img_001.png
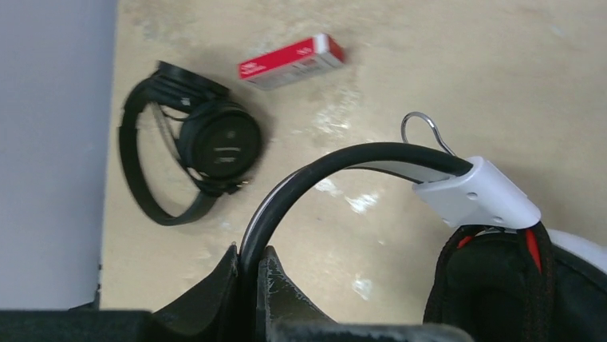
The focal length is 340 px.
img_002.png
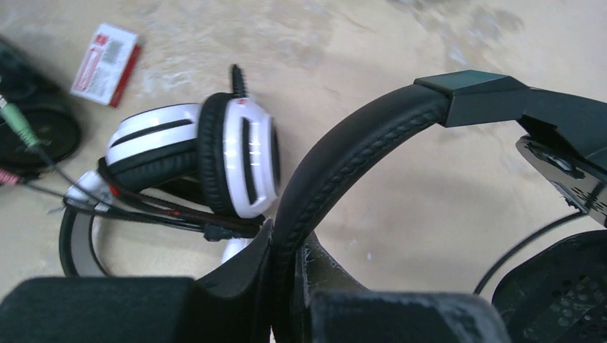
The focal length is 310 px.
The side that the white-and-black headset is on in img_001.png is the right.
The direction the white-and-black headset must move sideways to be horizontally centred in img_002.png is right.
